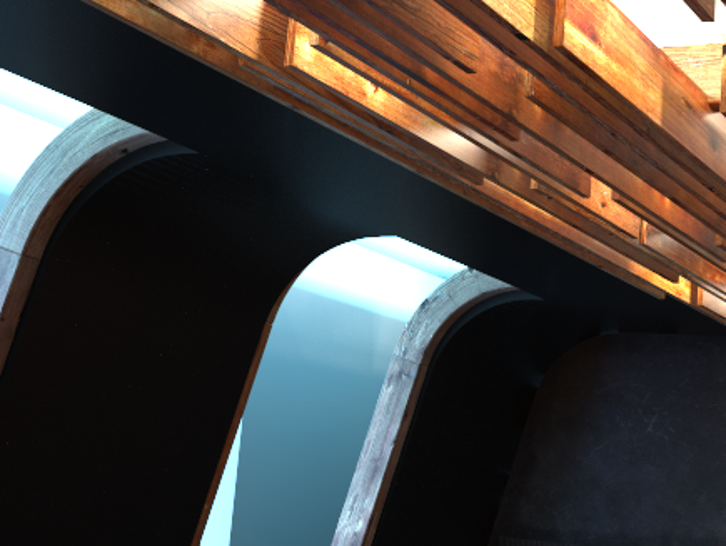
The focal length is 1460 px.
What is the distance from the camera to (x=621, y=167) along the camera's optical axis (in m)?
4.59

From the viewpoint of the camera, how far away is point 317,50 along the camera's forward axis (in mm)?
3410

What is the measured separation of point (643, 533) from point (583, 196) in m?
4.86

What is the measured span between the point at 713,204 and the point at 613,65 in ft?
4.62

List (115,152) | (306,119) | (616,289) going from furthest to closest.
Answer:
(616,289) → (115,152) → (306,119)

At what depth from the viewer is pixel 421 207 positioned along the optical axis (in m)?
5.79

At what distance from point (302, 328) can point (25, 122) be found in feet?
9.34

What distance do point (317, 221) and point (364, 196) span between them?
0.61 m

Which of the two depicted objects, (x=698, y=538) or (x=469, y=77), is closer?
(x=469, y=77)

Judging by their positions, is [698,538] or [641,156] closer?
[641,156]

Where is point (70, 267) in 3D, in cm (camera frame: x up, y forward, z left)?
(2, 552, 111)

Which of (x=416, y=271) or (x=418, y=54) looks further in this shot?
(x=416, y=271)

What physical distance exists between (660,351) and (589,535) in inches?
47.8

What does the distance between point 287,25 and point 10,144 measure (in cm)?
366

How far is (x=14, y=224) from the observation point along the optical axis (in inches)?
211

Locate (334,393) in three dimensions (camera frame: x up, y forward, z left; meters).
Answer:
(-0.78, 9.73, 0.19)

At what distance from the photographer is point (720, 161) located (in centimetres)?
429

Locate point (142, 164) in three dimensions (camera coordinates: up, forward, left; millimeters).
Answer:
(396, 5288, 802)

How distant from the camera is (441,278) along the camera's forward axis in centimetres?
1113

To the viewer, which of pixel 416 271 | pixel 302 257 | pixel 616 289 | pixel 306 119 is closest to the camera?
pixel 306 119

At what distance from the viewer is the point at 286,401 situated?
920 centimetres

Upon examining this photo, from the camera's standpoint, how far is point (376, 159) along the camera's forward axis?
501 cm

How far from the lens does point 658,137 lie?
400 centimetres
